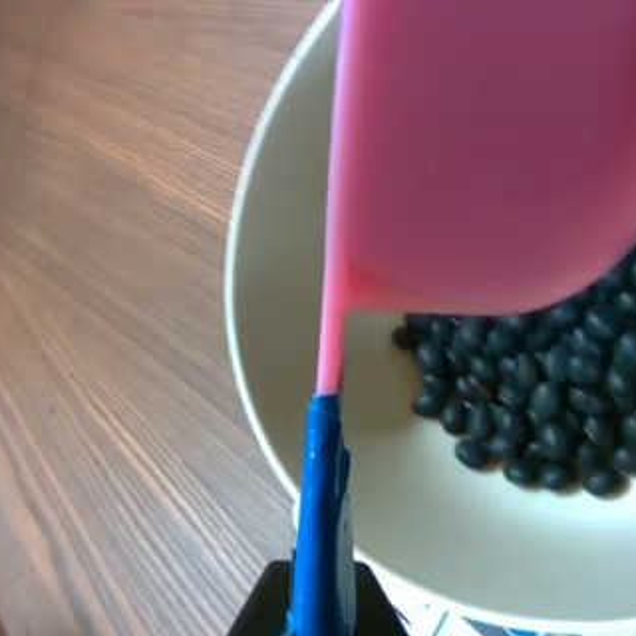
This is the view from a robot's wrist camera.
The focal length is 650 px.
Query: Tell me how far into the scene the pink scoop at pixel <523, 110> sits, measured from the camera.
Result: Roughly 0.08 m.
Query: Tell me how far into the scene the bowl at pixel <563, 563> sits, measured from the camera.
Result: Roughly 0.14 m.
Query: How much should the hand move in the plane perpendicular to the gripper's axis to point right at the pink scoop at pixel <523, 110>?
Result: Right 0.02 m, then up 0.07 m.
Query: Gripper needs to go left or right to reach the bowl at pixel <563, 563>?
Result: Right.
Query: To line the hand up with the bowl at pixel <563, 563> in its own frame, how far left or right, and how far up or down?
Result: Right 0.05 m, then down 0.03 m.
